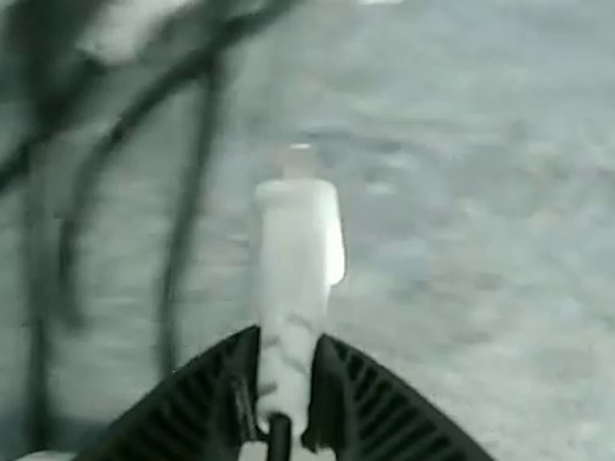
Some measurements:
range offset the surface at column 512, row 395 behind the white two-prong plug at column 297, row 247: 7.7 cm
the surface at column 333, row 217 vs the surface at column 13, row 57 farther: the surface at column 13, row 57
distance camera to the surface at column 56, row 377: 20.9 cm
